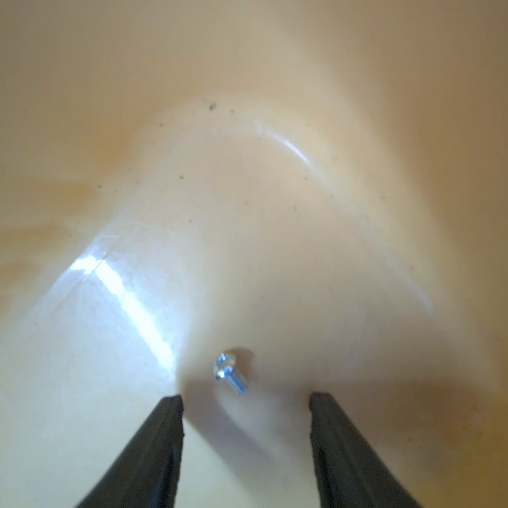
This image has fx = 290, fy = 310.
Sideways, where's the screw compared to the fingertips? Tell me briefly.
0.7 cm left to line up with the screw.
what's the forward distance to the screw from the fingertips along the gripper's axis
Tell me briefly.
Approx. 1.0 cm.
